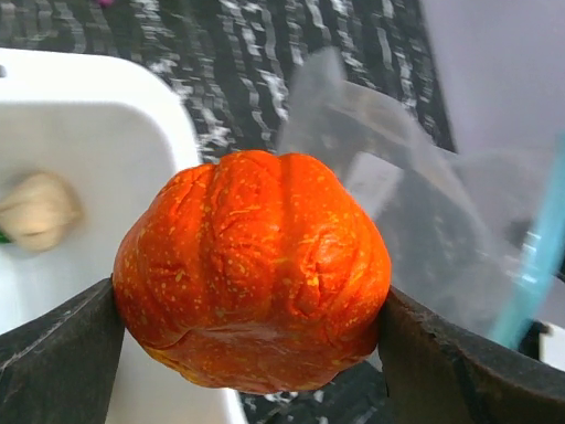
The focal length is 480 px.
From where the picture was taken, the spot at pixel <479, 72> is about 80.3 cm away.
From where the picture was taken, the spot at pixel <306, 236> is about 10.8 cm away.
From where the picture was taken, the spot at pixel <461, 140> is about 83.1 cm away.
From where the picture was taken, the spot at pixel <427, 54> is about 77.9 cm away.
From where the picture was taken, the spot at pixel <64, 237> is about 31.6 cm away.
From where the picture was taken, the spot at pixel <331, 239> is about 11.0 cm away.
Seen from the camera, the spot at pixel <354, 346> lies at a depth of 12.0 cm.
